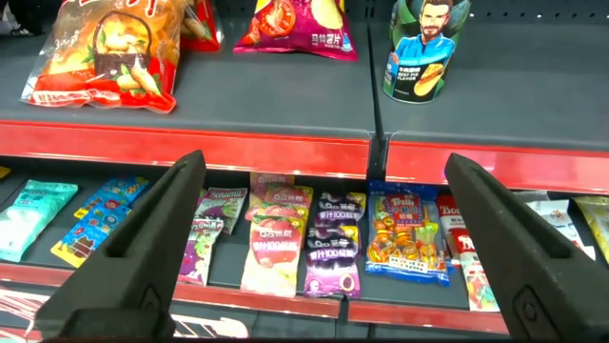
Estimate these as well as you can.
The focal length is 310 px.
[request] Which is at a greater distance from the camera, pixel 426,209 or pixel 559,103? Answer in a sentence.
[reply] Pixel 426,209 is further.
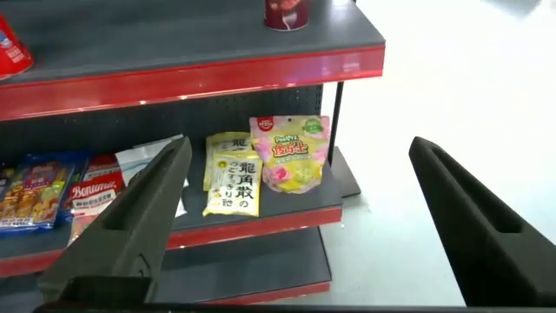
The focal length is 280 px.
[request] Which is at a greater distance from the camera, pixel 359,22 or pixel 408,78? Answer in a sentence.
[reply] Pixel 408,78 is further.
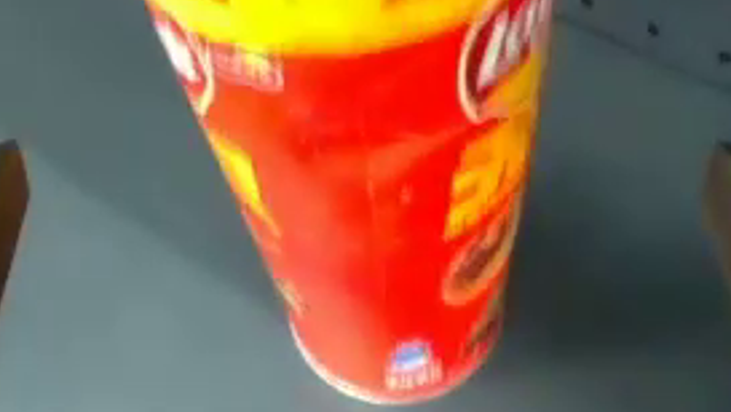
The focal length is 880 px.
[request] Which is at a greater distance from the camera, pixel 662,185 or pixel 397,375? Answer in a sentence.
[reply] Pixel 662,185 is further.
